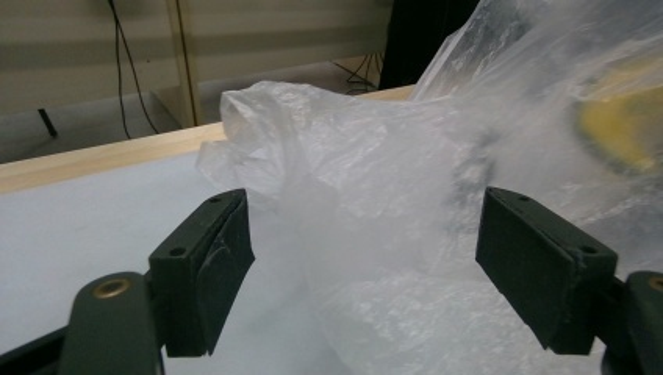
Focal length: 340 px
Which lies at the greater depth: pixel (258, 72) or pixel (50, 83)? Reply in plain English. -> Pixel (258, 72) sits farther back.
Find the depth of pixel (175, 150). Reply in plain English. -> Estimated at 31.6 centimetres.
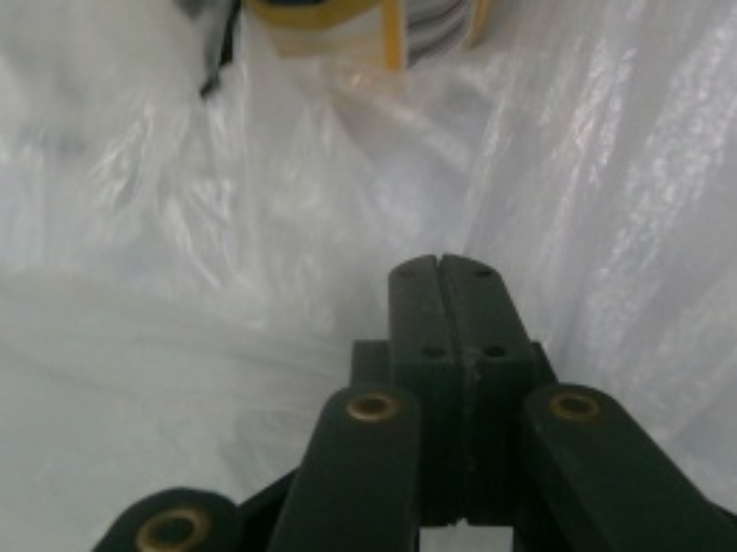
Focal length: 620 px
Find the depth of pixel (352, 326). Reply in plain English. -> Estimated at 13.9 centimetres.
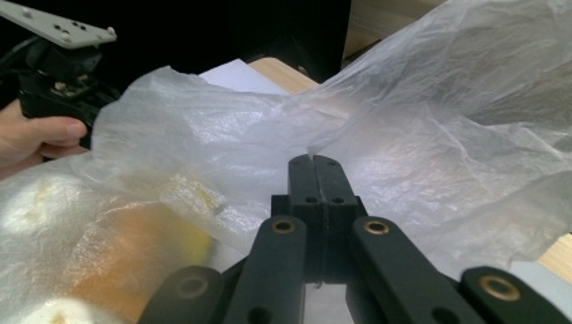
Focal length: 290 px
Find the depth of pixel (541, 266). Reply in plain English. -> Estimated at 24.9 centimetres.
